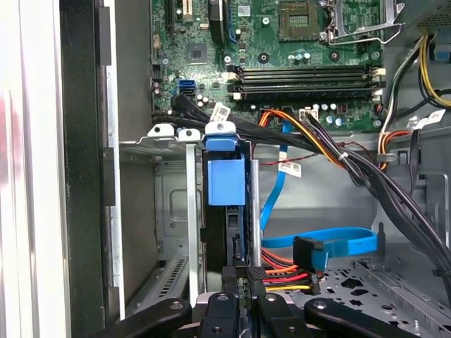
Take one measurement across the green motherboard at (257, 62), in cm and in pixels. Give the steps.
Real size ≈ 24.0 cm
Edges: (152, 60), (381, 66)
Apparent size = √((381 − 152)² + (66 − 60)²) = 229 px
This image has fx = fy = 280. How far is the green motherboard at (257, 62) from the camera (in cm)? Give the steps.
Depth = focal length × real size / apparent size = 280 × 24.0 / 229 = 29.3 cm
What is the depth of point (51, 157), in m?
0.33
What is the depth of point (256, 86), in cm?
29.3
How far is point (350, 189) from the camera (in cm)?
31.6
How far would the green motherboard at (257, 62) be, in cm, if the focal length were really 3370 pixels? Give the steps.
Depth = focal length × real size / apparent size = 3370 × 24.0 / 229 = 353.2 cm
